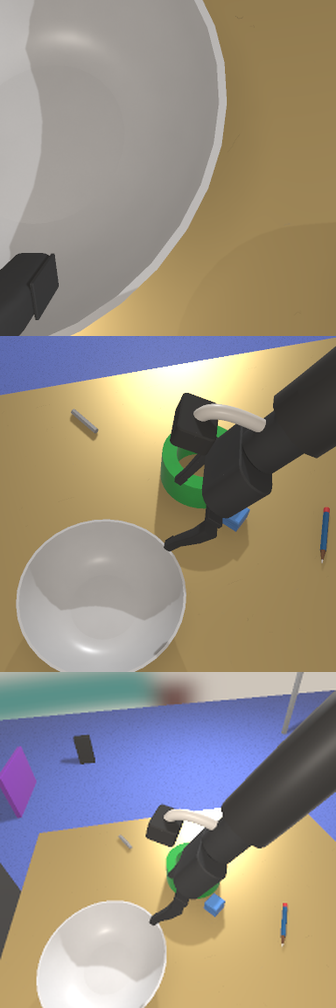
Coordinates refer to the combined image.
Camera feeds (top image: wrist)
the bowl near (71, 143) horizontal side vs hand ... left
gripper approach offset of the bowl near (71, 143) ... 11 centimeters
